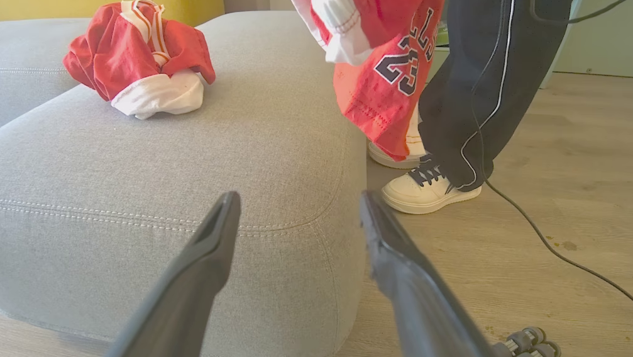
distance camera the spot at pixel (x=512, y=219)
(Unit: inches)
Answer: 31.7 inches
How far is the spot at pixel (x=468, y=23) from me, looking through this camera (inches)?
Answer: 22.7 inches
What distance is there between the spot at pixel (x=310, y=340) and the spot at pixel (x=468, y=23) (inches)?
Answer: 23.9 inches
What's the z-distance of the spot at pixel (x=4, y=327) from the camera (inches)?
Answer: 21.3 inches
Work out how far the spot at pixel (x=5, y=42) is from the camera's viewpoint. (Unit: inches)
Answer: 30.2 inches
The spot at pixel (x=310, y=340) — depth (inches)?
Answer: 14.3 inches
